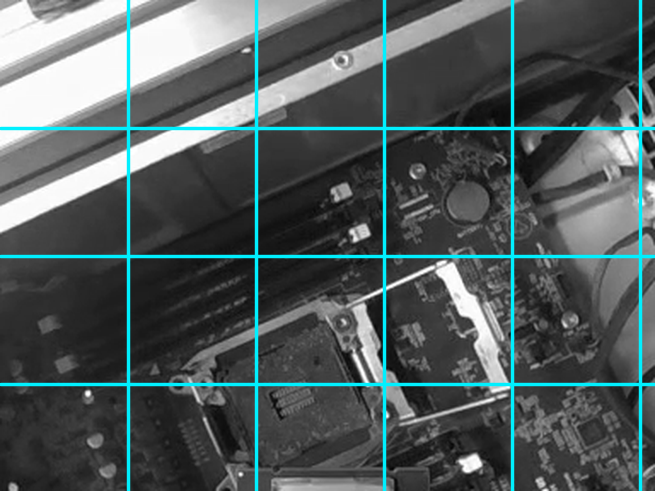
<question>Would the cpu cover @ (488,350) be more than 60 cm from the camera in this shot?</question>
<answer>no</answer>
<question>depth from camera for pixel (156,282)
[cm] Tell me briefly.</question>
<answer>Roughly 32.1 cm from the viewpoint.</answer>
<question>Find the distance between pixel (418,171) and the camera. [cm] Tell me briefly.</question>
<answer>Close to 32.9 cm.</answer>
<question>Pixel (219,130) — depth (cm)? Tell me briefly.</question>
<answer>18.0 cm or so.</answer>
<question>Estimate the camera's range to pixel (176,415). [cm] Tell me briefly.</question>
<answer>31.3 cm, roughly.</answer>
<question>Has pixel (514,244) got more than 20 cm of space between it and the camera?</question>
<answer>yes</answer>
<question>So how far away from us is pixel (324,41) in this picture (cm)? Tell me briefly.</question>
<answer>It's 18.1 cm away.</answer>
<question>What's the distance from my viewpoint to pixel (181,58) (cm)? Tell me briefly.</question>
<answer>Looks like 35.4 cm.</answer>
